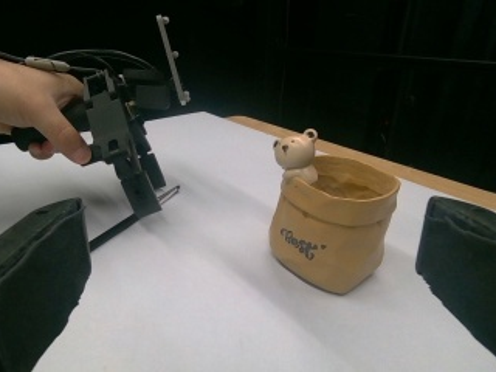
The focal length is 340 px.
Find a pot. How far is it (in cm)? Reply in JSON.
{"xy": [332, 233], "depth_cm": 21.9}
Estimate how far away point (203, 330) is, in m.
0.210
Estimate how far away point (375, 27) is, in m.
1.452
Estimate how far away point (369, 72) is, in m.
1.500
